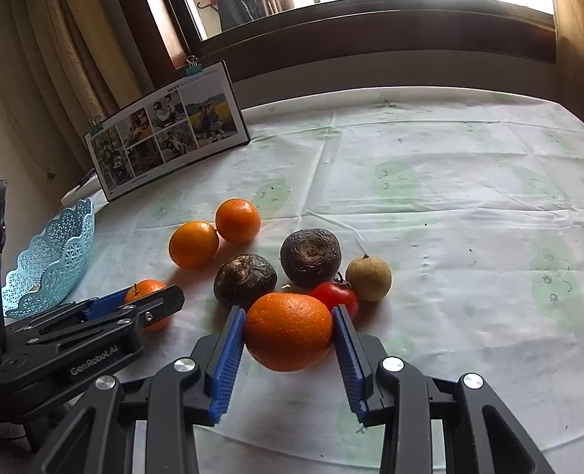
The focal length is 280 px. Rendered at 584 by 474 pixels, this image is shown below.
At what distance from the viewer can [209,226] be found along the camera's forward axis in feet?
0.699

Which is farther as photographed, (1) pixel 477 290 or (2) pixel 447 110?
(2) pixel 447 110

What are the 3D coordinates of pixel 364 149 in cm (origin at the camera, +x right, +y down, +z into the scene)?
(8.1, -9.7, 28.8)

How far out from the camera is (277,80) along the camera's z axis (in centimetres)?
66.9

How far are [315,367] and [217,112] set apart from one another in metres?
0.382

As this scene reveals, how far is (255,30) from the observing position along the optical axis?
2.178 feet

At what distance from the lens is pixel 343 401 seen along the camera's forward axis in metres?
0.116

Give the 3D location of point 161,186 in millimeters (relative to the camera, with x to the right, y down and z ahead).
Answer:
(-203, -80, 387)

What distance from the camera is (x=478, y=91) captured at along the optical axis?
329 mm

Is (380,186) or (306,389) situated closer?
(306,389)

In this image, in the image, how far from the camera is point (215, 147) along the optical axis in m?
0.403

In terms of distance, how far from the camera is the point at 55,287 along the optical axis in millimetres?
210

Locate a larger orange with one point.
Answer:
[289,331]

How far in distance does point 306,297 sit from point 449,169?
0.201 m

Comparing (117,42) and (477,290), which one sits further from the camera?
(117,42)

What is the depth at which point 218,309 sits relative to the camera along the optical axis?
7.12 inches

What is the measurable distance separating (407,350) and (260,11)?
2.154 meters
